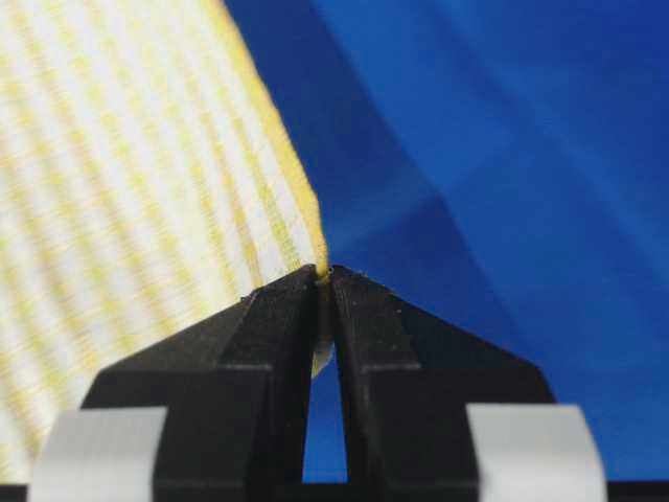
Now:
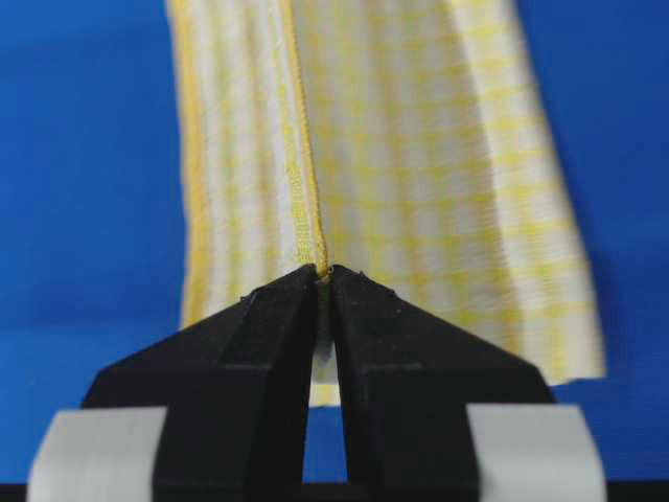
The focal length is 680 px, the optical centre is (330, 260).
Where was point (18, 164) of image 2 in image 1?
out of view
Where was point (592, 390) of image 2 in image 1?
out of view
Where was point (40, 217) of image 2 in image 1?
out of view
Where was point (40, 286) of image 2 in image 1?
out of view
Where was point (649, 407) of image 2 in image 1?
out of view
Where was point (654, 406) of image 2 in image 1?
out of view
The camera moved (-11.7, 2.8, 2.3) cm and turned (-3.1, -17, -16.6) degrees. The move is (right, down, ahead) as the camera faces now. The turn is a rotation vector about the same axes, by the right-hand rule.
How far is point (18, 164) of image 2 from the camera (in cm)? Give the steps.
Same point in image 1: out of view, so can't triangulate
Estimated depth ≈ 27.1 cm
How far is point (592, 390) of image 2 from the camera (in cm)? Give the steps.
Same point in image 1: out of view, so can't triangulate
Estimated depth ≈ 20.2 cm
